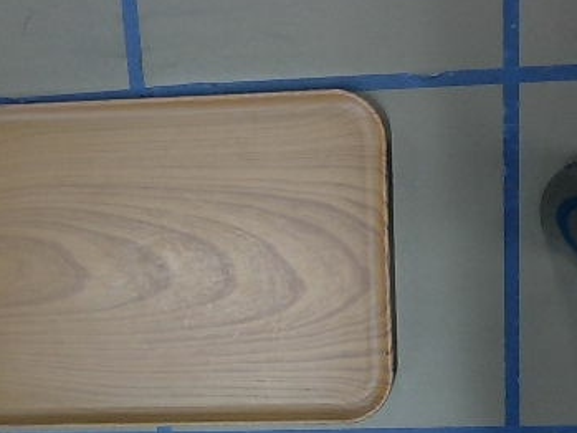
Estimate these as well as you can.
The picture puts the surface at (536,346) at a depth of 507 mm.
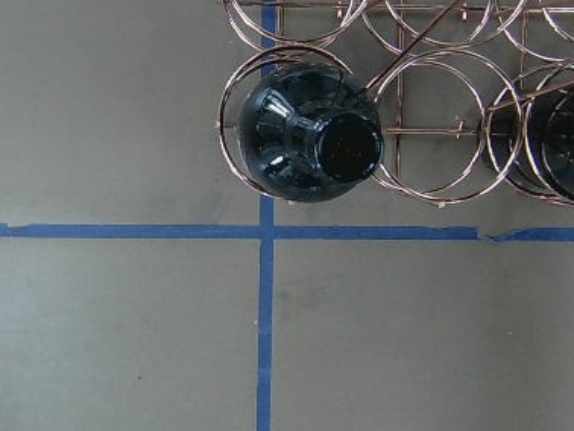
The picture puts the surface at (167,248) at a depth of 510 mm.
